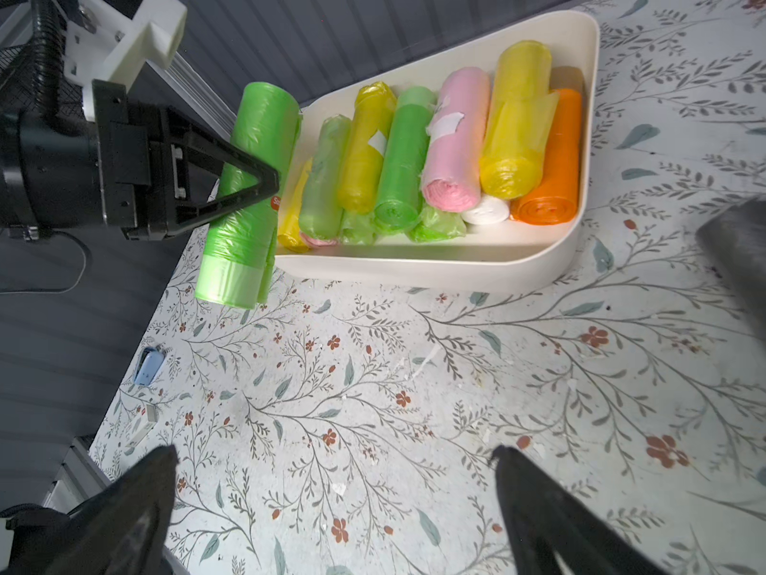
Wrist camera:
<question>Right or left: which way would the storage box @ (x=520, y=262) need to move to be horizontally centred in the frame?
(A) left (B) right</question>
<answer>(A) left</answer>
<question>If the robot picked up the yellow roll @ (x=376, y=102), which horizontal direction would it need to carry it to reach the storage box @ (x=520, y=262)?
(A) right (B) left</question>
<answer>(A) right</answer>
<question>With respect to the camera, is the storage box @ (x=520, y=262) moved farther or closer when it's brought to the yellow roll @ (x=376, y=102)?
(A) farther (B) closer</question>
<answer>(A) farther</answer>
